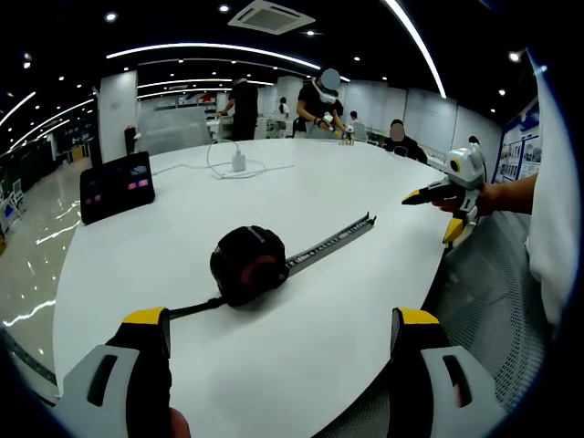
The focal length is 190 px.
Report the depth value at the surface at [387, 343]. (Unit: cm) Approx. 17.6 cm
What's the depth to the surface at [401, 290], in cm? Approx. 24.3 cm
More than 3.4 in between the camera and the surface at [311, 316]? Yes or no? Yes
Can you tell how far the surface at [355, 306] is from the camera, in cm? Approx. 22.3 cm
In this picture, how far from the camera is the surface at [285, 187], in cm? Approx. 54.0 cm
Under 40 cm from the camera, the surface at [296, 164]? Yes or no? No
